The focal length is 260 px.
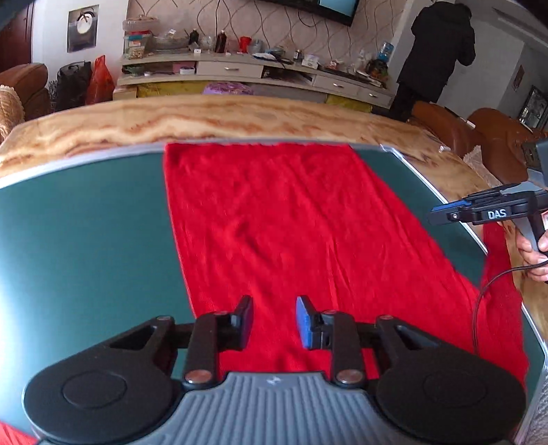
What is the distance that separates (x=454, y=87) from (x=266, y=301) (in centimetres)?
431.5

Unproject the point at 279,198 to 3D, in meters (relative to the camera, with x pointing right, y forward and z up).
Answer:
(0.006, 0.293, 0.028)

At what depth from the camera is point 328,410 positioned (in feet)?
0.151

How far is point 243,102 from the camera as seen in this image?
0.551 m

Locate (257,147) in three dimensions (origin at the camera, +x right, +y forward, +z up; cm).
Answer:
(-2.4, 36.3, 10.9)

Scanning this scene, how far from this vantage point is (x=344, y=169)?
382 mm

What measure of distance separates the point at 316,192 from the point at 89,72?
1.896 meters

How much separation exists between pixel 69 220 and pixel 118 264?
8.8cm

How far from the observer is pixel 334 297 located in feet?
0.705

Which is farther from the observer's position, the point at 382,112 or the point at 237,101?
the point at 382,112

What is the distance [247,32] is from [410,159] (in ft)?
6.088

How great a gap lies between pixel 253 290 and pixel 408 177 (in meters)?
0.395

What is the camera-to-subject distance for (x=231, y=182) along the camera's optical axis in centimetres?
29.3

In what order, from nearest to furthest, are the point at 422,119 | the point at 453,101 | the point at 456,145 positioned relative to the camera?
1. the point at 456,145
2. the point at 422,119
3. the point at 453,101

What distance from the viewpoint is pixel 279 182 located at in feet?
1.032

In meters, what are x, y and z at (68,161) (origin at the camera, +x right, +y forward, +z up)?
(-0.281, 0.264, 0.089)

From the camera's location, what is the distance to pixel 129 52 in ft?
4.022

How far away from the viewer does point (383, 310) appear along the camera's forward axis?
0.701 feet

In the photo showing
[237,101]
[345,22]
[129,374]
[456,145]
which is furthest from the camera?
[345,22]

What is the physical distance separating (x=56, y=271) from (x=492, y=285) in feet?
1.755

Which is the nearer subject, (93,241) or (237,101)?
(93,241)

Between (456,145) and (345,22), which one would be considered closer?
(456,145)

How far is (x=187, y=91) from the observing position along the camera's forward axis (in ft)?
5.140
